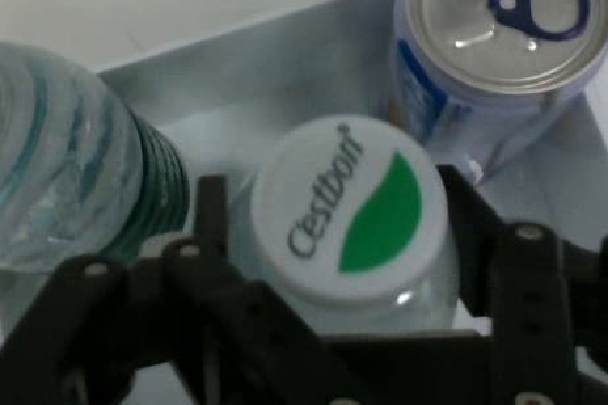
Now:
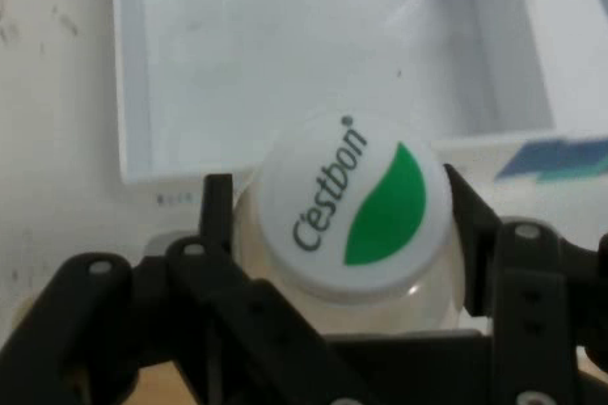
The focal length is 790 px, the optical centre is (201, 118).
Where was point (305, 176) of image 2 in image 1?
moved
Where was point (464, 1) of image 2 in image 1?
hidden
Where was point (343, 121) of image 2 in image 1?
moved
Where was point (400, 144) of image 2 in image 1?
moved
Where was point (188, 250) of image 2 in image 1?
on the gripper
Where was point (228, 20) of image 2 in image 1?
hidden
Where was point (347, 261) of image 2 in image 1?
moved
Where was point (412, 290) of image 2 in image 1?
moved
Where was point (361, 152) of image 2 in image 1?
moved
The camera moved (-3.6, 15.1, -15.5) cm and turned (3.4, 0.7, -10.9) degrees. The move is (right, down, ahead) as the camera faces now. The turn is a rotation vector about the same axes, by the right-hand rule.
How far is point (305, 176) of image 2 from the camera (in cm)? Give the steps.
Match in image 1: it moved, so can't triangulate
Depth by eye ≈ 16.8 cm
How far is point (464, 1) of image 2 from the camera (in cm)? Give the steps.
Match in image 1: hidden, so can't triangulate
Depth by eye ≈ 45.4 cm
